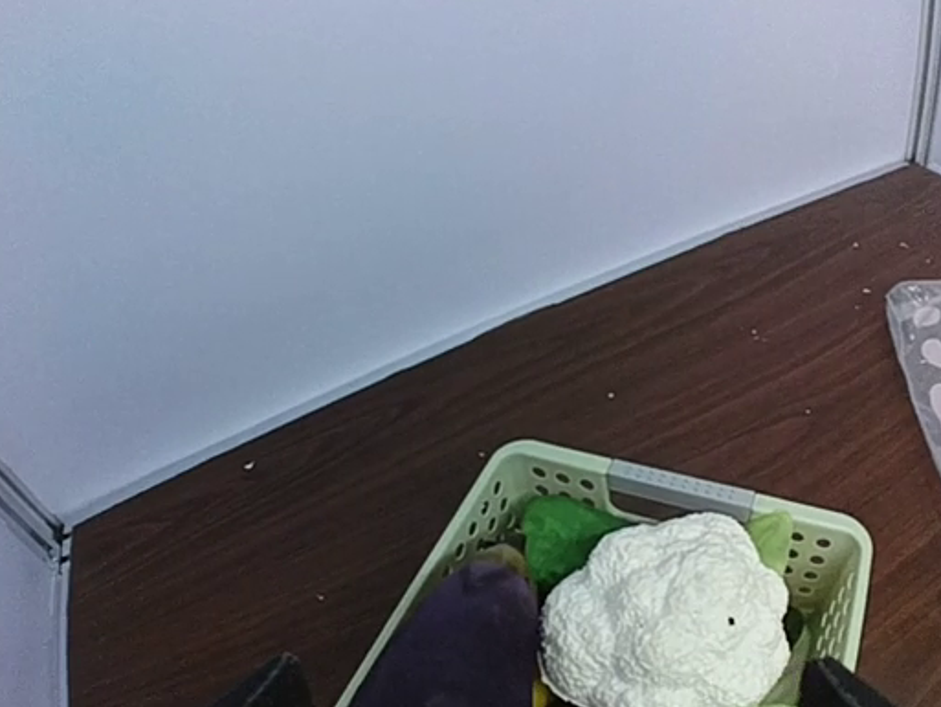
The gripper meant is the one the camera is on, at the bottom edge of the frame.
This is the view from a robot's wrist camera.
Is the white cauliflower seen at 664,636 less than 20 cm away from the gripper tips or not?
Yes
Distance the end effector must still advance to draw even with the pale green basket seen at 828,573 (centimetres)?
Roughly 16.6 cm
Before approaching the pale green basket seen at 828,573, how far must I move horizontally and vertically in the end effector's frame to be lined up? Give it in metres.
Right by 0.148 m / down by 0.130 m
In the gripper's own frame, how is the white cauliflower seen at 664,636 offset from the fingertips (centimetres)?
Right by 4.4 cm / down by 9.7 cm / forward by 10.0 cm
